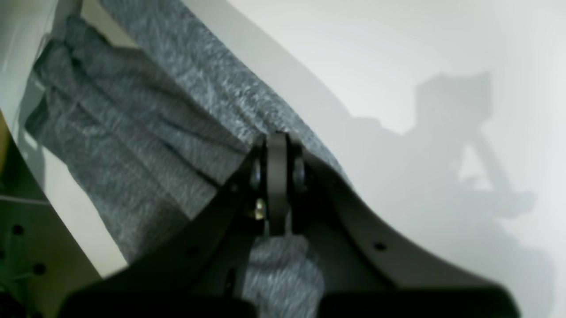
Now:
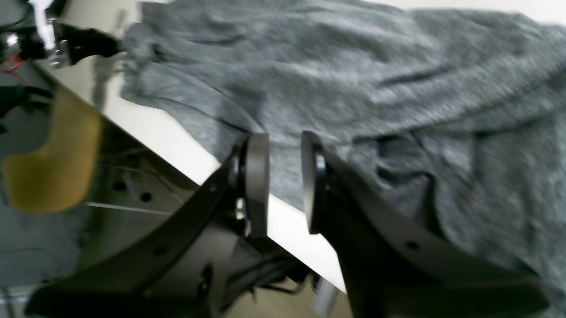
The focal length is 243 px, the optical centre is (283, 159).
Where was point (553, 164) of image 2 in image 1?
out of view
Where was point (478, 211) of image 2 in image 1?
out of view
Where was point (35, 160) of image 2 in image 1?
out of view
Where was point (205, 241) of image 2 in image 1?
on the gripper
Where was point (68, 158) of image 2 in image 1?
out of view
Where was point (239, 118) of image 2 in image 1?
hidden
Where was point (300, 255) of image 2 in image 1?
out of view
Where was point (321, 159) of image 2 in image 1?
on the gripper
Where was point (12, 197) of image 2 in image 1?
out of view
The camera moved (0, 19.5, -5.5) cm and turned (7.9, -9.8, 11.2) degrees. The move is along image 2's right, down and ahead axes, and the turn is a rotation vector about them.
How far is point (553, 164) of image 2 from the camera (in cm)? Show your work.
Match in image 1: out of view, so can't triangulate
Depth by eye ≈ 15.4 cm
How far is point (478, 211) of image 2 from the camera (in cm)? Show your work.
Match in image 1: out of view, so can't triangulate
Depth by eye ≈ 17.3 cm
